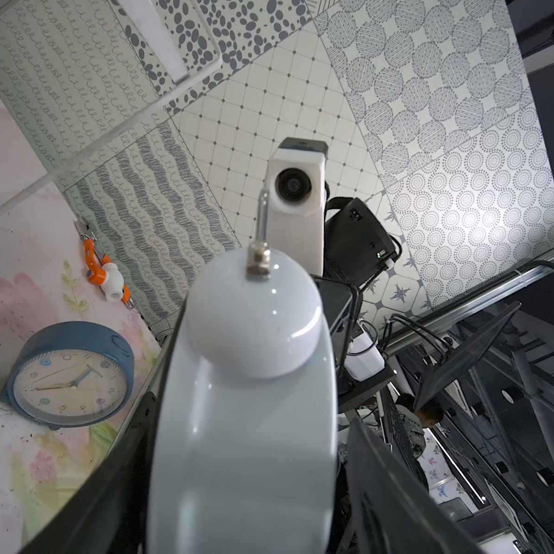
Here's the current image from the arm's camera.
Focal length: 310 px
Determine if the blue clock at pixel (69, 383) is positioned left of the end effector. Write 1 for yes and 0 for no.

1

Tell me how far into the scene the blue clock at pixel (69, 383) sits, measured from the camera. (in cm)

About 34.8 cm

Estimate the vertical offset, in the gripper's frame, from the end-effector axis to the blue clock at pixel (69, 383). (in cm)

Down by 17.6 cm

